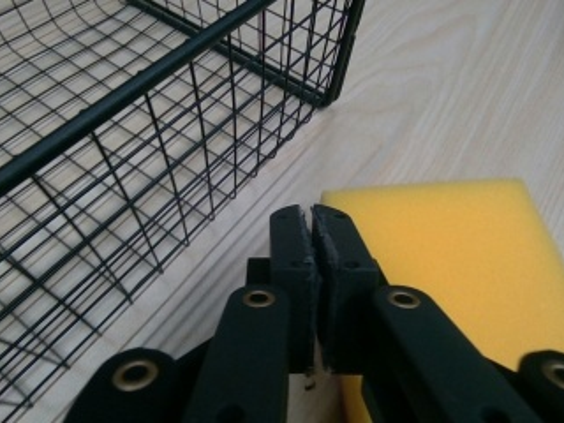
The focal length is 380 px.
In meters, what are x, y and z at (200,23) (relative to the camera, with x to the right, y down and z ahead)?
(-0.045, -0.104, 0.209)

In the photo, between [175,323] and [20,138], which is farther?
[20,138]

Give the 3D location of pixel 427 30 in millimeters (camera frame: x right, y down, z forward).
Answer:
(84, -104, 221)

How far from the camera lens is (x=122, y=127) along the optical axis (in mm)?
165

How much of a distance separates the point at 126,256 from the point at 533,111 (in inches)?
7.99

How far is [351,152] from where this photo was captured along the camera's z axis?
0.170 metres

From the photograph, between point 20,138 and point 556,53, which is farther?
point 556,53

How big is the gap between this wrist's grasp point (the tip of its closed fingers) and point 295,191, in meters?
0.047

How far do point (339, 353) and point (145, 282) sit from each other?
81 millimetres

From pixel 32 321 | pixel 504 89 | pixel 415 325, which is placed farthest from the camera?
pixel 504 89

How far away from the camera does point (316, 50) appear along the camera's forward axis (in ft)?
0.665

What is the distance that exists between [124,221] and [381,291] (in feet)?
0.352

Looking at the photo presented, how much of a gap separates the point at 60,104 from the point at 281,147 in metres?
0.103

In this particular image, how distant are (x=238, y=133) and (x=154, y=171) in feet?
0.134

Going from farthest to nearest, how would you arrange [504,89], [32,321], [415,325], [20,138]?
[504,89] > [20,138] > [32,321] > [415,325]

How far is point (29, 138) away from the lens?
16.0 centimetres

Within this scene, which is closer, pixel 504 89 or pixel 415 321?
pixel 415 321

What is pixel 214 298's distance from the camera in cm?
13.2

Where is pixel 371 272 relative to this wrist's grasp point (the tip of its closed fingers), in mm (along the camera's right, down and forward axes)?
(10, 5, -39)

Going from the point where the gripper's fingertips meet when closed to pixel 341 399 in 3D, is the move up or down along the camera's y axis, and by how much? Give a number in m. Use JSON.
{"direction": "down", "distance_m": 0.049}

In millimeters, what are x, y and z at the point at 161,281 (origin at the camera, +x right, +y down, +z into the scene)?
(-43, 25, 134)

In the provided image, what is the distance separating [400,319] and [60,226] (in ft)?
0.421

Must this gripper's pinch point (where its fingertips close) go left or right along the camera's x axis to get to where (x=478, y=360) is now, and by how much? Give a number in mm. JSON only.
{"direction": "right", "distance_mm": 20}

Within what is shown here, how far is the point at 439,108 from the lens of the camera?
0.621ft

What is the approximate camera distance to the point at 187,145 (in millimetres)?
164

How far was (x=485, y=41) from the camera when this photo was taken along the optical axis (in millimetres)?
221

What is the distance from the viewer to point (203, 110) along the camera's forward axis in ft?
0.567
